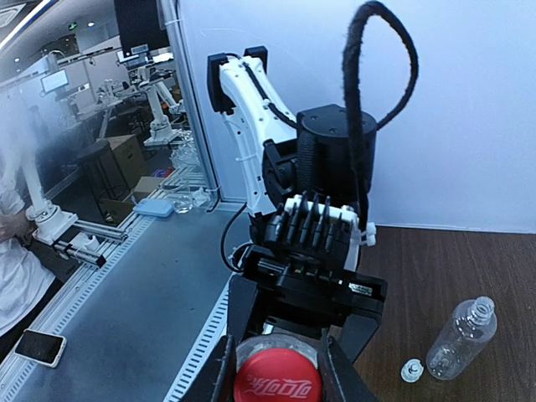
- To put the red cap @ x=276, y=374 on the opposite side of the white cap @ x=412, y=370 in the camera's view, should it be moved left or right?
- Right.
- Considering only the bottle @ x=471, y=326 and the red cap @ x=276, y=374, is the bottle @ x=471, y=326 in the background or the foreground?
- The background.
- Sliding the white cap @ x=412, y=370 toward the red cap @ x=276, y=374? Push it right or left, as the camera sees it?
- Left.
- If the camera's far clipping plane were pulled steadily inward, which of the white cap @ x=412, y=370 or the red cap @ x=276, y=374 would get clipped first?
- The white cap.
